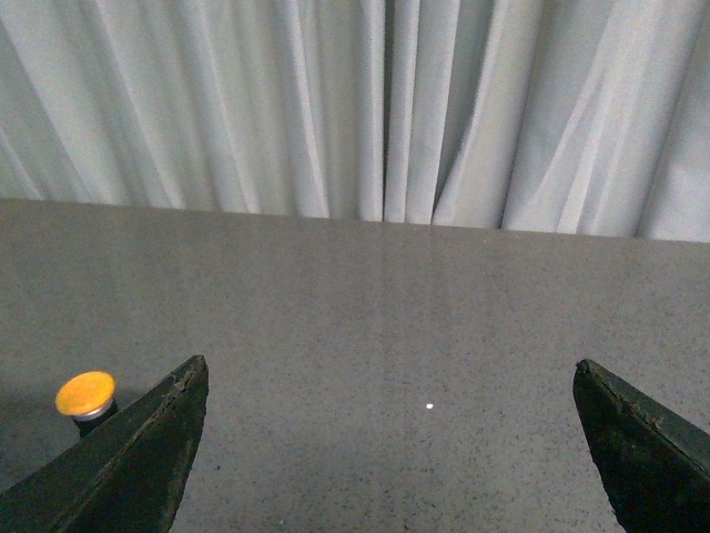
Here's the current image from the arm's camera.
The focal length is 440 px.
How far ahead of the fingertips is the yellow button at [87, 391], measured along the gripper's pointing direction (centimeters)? About 15 cm, forward only.
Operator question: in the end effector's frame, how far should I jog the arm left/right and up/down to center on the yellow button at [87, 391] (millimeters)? It's 200 mm left and 160 mm down in the gripper's frame.
